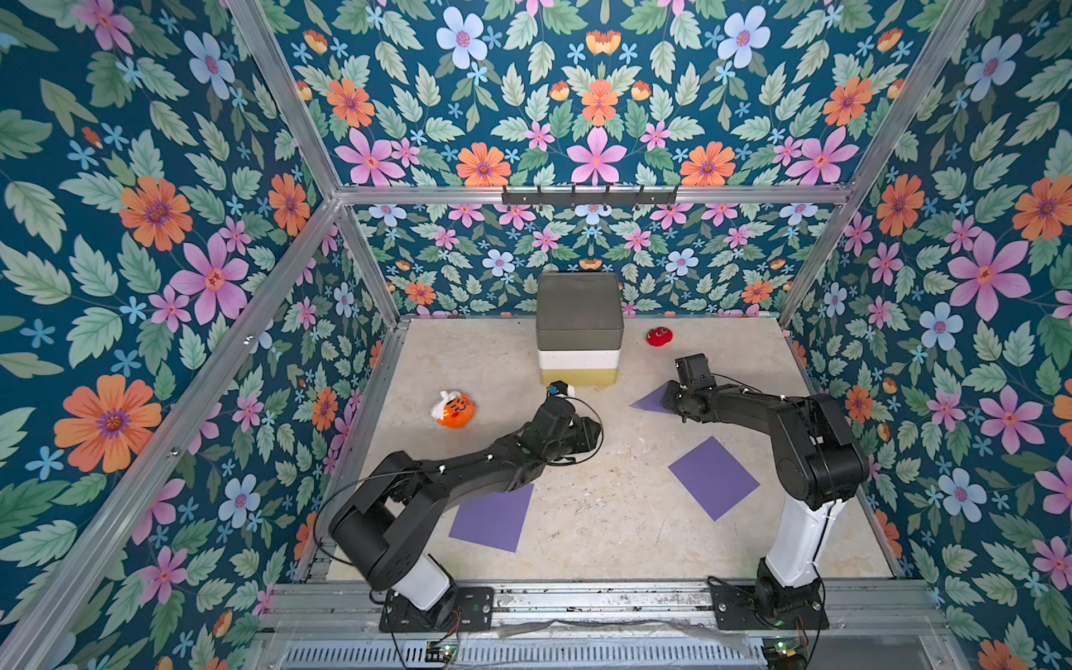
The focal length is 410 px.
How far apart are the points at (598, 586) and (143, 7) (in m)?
1.13
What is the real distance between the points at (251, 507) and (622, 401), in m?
0.80
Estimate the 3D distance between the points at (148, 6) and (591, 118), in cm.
68.0
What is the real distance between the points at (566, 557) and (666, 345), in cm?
61.5
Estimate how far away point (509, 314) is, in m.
1.26
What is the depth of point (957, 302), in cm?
72.0
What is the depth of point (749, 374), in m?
1.08
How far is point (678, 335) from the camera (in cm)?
118.5
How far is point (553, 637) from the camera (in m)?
0.72
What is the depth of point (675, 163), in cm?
91.1
